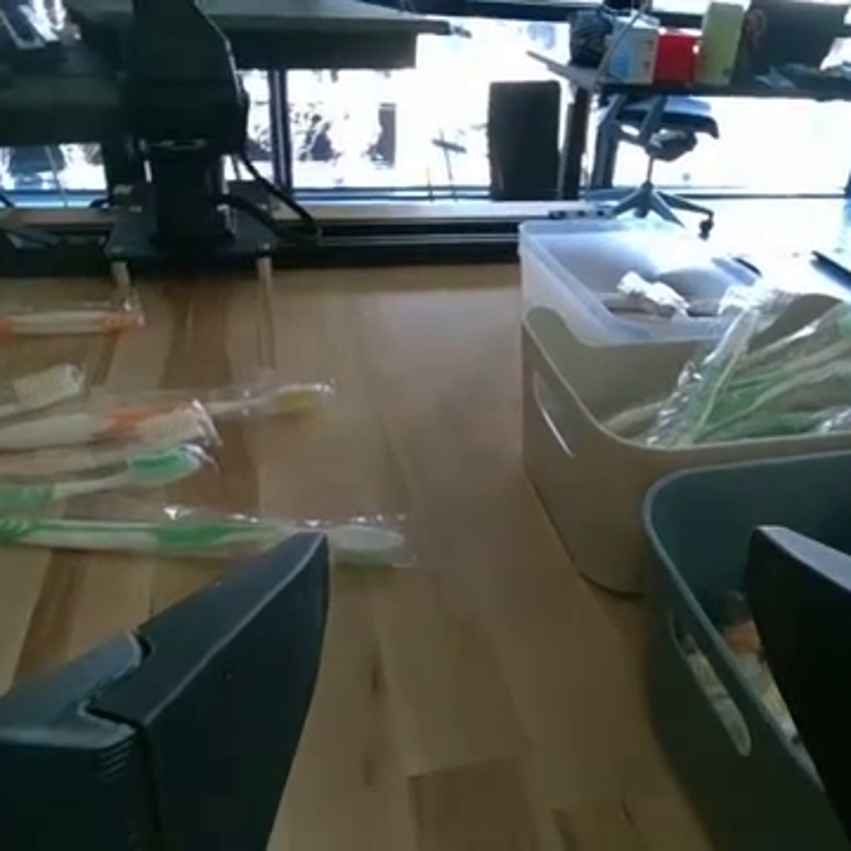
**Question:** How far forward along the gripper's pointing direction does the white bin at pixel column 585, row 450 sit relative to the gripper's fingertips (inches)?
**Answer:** 7.3

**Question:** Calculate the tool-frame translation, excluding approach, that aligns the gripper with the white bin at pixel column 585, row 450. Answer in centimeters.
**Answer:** right 3.0; down 6.0

